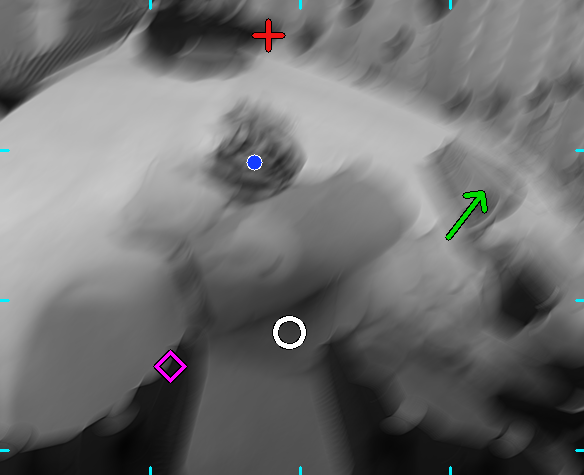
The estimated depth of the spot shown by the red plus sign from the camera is 17.6 inches.
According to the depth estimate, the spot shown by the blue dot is 8.1 inches from the camera.
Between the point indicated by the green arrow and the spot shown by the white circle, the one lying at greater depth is the point indicated by the green arrow.
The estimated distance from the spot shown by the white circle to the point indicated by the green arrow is 9.4 inches.
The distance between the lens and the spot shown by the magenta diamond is 3.9 inches.
